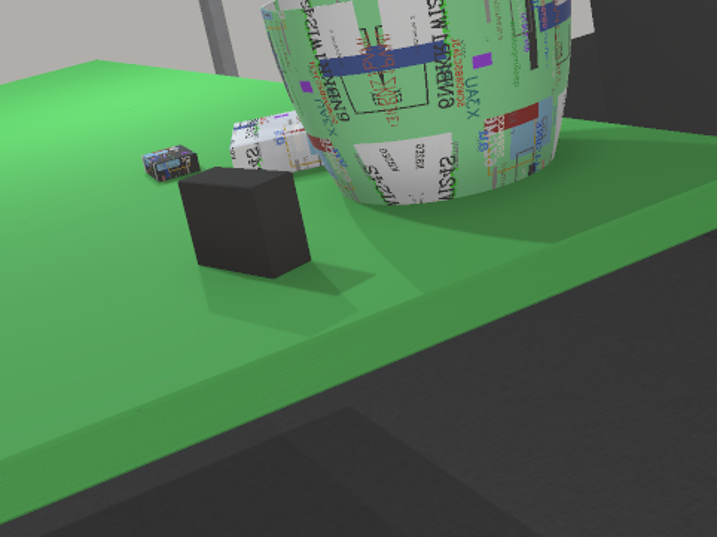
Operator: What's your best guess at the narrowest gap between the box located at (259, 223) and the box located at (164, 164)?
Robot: 265 mm
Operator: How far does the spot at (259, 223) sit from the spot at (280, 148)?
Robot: 263 mm
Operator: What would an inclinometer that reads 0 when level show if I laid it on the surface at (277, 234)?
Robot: 90°
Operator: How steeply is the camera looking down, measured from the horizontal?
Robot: 19°
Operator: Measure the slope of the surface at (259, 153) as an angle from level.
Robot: 90°
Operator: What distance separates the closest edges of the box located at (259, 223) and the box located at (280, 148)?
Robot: 182 mm
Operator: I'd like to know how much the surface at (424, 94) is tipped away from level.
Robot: 79°
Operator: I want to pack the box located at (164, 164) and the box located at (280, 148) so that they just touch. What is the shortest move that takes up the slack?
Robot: 37 mm
